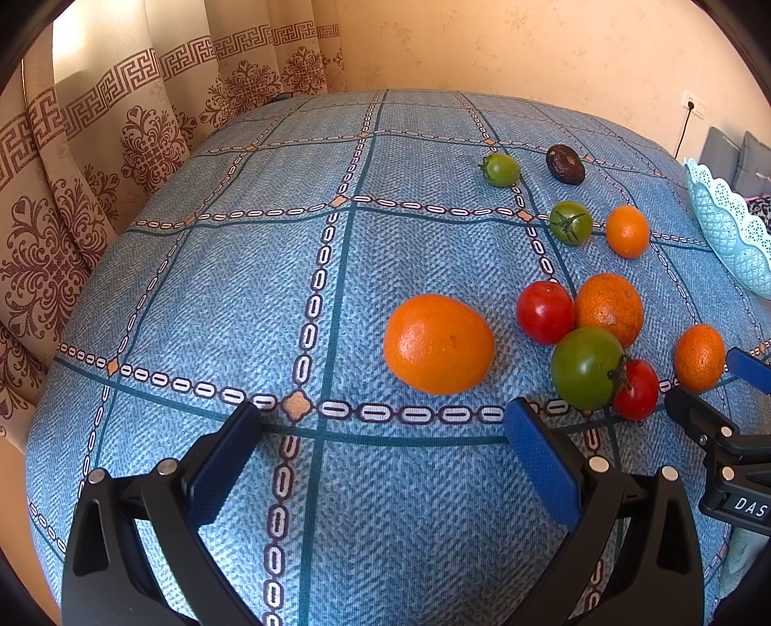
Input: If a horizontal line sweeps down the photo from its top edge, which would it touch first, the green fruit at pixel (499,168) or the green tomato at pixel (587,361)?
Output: the green fruit
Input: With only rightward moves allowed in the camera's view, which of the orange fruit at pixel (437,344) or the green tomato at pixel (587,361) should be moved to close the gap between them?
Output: the orange fruit
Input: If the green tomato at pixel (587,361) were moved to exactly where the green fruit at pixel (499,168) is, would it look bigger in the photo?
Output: no
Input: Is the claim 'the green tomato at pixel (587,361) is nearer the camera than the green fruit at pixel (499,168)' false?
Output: no
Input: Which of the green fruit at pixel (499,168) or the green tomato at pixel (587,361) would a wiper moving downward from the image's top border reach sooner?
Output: the green fruit
